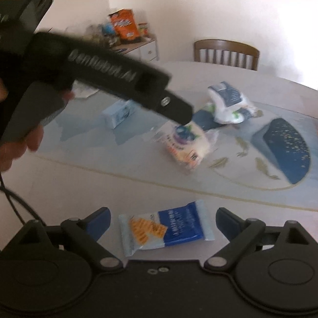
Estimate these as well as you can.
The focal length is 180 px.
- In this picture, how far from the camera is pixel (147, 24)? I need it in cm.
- The camera is 108 centimeters from pixel (147, 24).
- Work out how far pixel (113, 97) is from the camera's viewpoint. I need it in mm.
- Roughly 456 millimeters from the viewpoint.
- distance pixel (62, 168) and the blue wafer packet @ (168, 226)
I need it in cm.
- That's roughly 21 centimeters.
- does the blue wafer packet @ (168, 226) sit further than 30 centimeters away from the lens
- no
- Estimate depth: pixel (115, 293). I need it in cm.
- 4 centimeters from the camera.
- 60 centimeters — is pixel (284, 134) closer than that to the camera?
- yes
